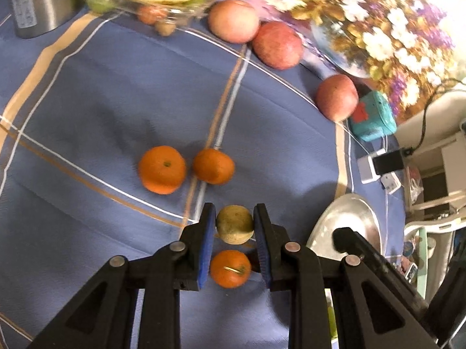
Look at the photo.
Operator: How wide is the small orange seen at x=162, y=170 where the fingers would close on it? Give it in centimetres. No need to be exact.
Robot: 4 cm
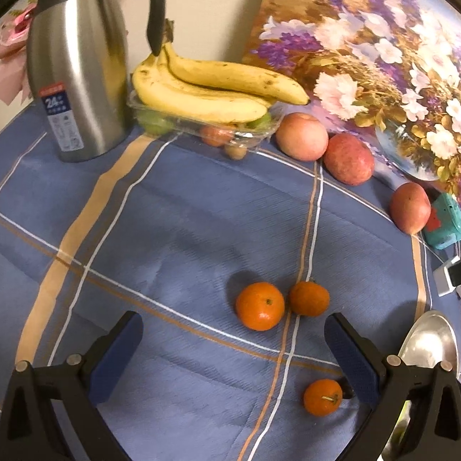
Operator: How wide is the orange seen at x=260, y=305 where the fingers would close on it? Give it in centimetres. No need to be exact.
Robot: 4 cm
